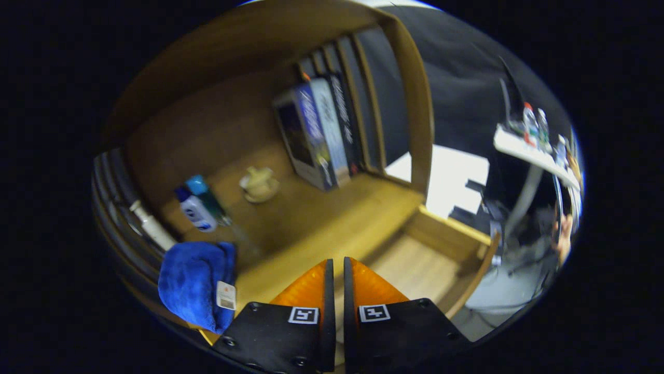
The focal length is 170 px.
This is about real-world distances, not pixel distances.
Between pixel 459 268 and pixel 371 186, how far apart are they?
32.1cm

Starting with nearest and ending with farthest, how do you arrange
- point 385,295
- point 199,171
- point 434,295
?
point 385,295 → point 434,295 → point 199,171

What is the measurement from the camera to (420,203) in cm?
34.1

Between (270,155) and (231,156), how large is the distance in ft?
0.365

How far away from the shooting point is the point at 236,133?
0.348 m

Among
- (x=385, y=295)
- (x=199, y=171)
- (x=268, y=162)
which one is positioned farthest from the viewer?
(x=268, y=162)

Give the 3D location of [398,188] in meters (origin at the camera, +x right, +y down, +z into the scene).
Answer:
(0.150, -0.014, 0.394)

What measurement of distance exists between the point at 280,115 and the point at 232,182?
0.243 metres

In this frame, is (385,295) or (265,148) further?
(265,148)

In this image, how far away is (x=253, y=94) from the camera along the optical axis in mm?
324

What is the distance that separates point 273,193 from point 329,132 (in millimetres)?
238

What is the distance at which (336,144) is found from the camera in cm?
39.1

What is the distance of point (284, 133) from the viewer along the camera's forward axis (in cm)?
41.1

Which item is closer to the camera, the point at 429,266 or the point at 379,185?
the point at 429,266

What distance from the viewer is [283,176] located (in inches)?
19.69

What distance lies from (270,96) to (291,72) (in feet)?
0.354

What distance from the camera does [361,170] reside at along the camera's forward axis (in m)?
0.478

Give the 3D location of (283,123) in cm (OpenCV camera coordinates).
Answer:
(-13.6, -20.6, 38.7)

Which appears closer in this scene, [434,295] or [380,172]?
[434,295]

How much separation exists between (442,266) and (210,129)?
2.138 ft

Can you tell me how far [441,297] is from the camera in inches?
9.12

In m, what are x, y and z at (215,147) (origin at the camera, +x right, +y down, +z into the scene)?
(-0.299, -0.132, 0.327)

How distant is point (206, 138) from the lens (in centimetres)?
30.1
